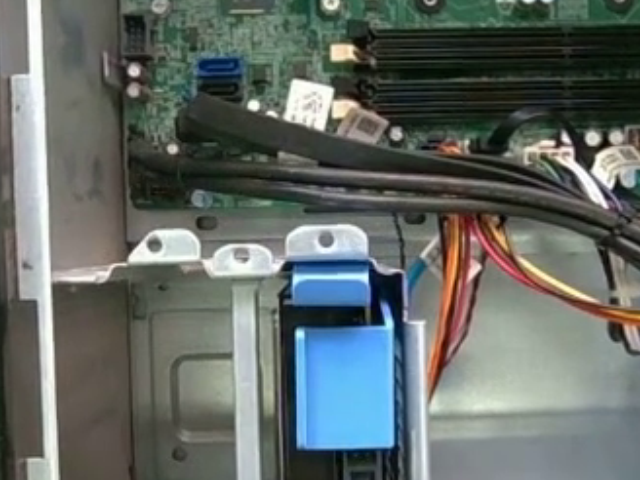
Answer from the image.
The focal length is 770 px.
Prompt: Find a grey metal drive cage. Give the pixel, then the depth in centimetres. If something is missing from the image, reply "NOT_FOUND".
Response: [182, 438], 31.7 centimetres

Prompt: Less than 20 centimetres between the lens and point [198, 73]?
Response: no

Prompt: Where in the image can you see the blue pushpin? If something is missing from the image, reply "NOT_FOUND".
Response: NOT_FOUND

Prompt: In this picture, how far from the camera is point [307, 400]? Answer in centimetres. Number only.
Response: 16.3

